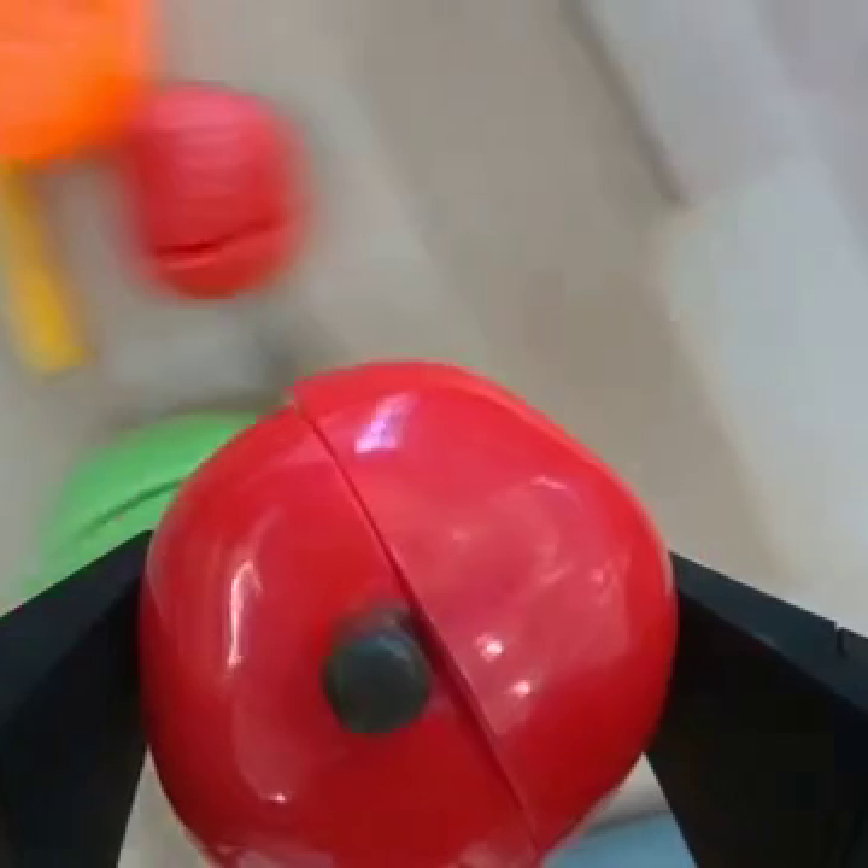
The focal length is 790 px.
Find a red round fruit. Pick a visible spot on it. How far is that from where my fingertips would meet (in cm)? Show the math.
Where the fingertips would meet: at (408, 566), depth: about 10.9 cm
Red round fruit: at (396, 613), depth: about 6.7 cm
Forward = object depth - fingertip depth = 6.7 - 10.9 = -4.2 cm
Right of the fingertips: about -0.5 cm
Down from the fingertips: about -0.3 cm
Straight-line distance = sqrt(forward^2 + right^2 + down^2) = sqrt((-4.2)^2 + (-0.5)^2 + (-0.3)^2) = 4.2 cm
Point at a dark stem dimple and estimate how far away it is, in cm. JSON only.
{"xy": [377, 676], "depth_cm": 6.4}
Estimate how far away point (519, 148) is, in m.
0.195
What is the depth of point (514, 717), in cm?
6.6
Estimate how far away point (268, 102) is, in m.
0.201
